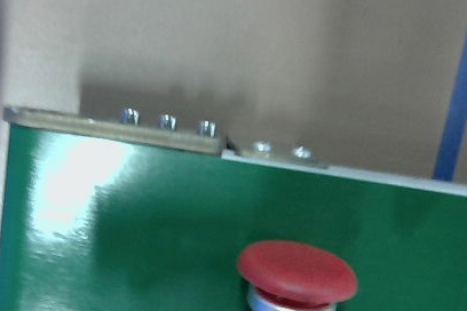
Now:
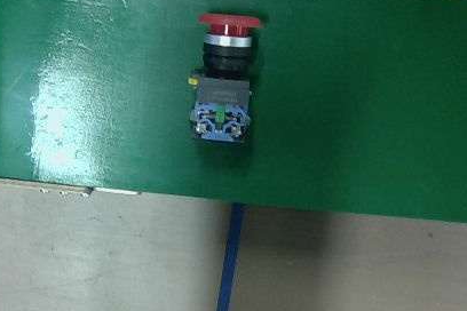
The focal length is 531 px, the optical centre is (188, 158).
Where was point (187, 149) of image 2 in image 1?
out of view
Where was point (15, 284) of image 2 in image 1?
out of view
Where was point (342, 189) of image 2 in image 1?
out of view
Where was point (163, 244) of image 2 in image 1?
out of view
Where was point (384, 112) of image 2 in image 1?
out of view
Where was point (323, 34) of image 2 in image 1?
out of view
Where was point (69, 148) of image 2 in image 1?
out of view
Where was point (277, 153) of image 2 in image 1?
out of view
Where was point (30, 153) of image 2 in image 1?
out of view
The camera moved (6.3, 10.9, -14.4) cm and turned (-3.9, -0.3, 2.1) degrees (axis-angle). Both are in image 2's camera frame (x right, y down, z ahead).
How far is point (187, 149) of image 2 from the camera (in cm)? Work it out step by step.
Match in image 1: out of view, so can't triangulate
Depth ≈ 35.9 cm
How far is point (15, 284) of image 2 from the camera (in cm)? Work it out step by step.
Match in image 1: out of view, so can't triangulate
Depth ≈ 45.5 cm
